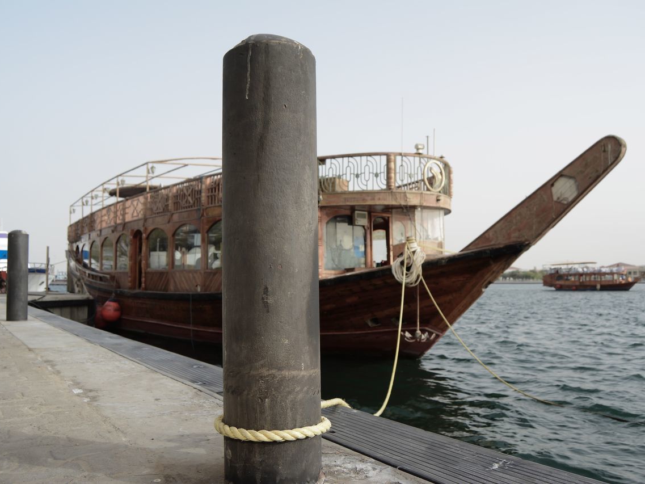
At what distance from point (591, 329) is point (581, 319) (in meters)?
6.38

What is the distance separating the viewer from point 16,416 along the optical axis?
3.58m

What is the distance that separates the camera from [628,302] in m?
45.6

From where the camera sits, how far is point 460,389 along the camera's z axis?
9182mm

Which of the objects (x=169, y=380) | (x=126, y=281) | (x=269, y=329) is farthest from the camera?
(x=126, y=281)

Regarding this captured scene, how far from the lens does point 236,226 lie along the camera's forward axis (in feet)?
7.80

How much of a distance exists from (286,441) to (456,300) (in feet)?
25.7

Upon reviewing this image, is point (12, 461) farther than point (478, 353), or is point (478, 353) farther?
point (478, 353)

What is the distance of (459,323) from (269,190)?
23.3 m

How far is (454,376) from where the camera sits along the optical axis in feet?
33.9

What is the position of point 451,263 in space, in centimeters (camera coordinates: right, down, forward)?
(217, 36, 899)

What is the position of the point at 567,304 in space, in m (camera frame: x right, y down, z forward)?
(19.46, 5.00, 42.29)

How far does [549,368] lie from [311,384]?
10.5 m

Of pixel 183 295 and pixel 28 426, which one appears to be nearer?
pixel 28 426

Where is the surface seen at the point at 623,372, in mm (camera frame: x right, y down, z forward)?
(6116, 2650, 10804)

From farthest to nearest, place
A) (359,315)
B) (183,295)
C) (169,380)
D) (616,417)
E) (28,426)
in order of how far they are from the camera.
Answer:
(183,295), (359,315), (616,417), (169,380), (28,426)

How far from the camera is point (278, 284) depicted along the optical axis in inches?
91.7

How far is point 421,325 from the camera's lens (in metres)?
10.1

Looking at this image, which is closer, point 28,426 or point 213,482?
point 213,482

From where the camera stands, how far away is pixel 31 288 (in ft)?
105

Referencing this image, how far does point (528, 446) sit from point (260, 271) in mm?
5049

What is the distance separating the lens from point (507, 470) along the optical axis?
2802 millimetres

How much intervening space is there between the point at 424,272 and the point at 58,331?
616 centimetres
